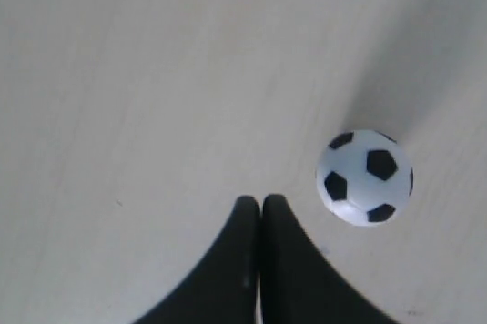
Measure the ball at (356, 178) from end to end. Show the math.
Actual span ≈ 3.3 cm
Endpoints: (316, 178), (412, 178)
Span in the image = 412 − 316 = 96 px
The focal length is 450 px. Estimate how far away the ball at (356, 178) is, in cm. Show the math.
Distance from the camera = focal length × actual span / span in the image = 450 × 3.3 / 96 = 15.5 cm
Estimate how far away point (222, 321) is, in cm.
6.4
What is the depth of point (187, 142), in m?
0.189
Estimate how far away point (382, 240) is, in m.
0.196
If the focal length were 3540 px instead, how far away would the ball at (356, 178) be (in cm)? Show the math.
Distance from the camera = focal length × actual span / span in the image = 3540 × 3.3 / 96 = 121.7 cm
